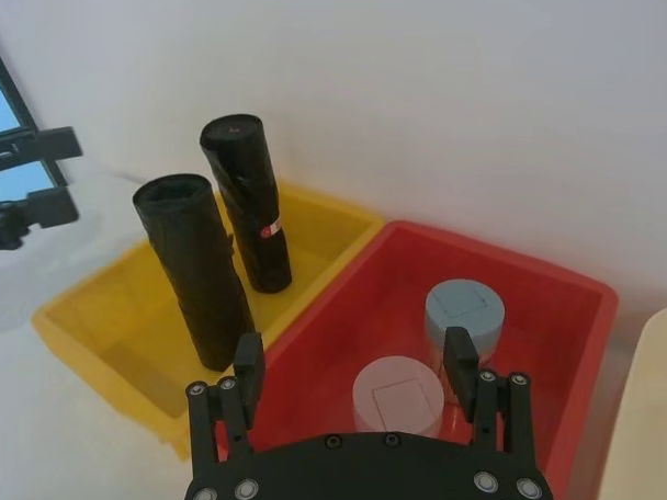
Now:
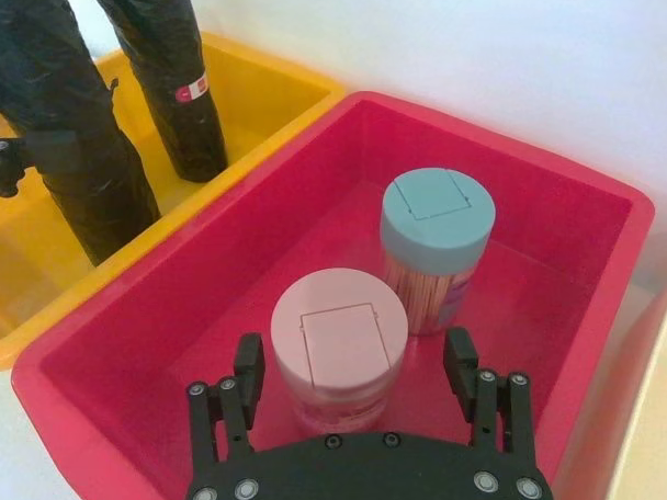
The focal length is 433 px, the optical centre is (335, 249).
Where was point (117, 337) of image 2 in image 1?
hidden
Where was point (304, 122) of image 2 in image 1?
[357, 248]
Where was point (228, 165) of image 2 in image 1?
[295, 278]
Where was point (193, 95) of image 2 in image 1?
[272, 232]
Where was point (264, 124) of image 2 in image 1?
[319, 245]
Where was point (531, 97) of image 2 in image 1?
[519, 223]
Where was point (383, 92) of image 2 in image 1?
[411, 220]
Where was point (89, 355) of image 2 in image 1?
hidden
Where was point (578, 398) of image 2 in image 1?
[576, 434]
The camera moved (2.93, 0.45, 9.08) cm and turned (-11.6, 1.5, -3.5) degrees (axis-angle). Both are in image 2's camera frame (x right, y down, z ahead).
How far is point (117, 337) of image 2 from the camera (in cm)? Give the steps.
Same point in image 1: hidden, so can't triangulate
Depth by eye ~ 18.9 cm
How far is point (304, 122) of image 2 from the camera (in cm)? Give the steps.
Same point in image 1: (357, 248)
Lens distortion: small
Without the rotation = (357, 248) rotated by (11.6, -1.5, 3.5) degrees = (349, 160)
Shift in x = 349 - 304 = 45 px
Pixels from centre = 349 - 335 = 14 px
Depth = (focal length * move right - pixels from centre * move ahead) / shift = (433 * 2.93 - 14 * 9.08) / 45 = (1268.69 - 127.12) / 45 = 1141.57 / 45 = 25.4 cm
